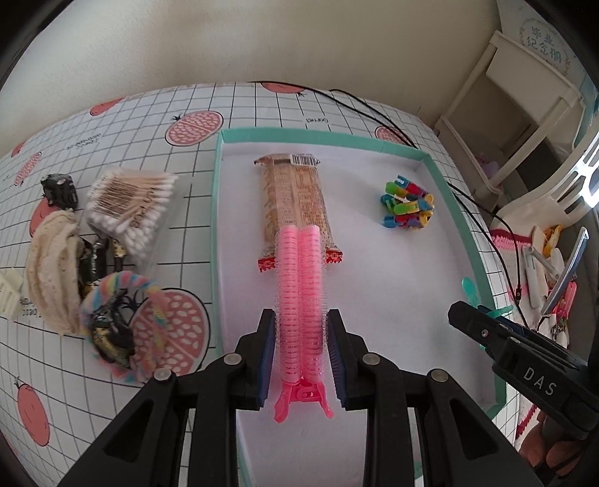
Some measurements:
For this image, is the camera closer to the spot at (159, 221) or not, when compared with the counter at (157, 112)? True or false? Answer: true
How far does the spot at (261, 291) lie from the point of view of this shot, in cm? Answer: It's 14.8 cm away.
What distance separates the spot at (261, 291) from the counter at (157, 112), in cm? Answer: Estimated: 26.3 cm.
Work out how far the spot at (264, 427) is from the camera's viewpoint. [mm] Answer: It's about 113 mm away.
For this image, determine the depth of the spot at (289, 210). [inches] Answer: Somewhere near 5.9 in.
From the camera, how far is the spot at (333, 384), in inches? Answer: Around 5.1 in.
